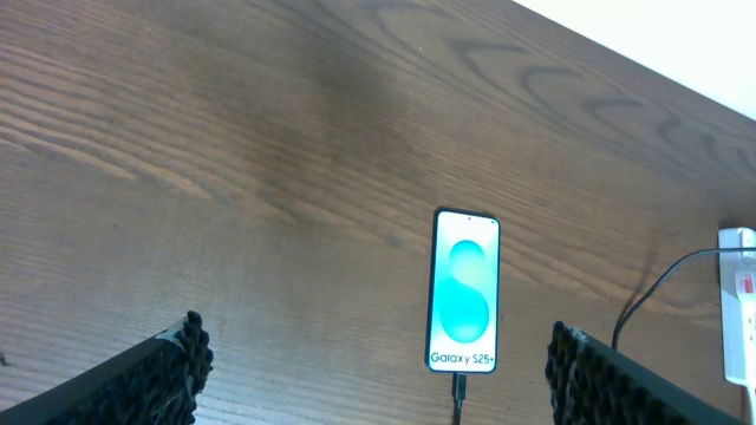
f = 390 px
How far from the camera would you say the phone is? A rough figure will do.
38 cm
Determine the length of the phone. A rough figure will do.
16 cm
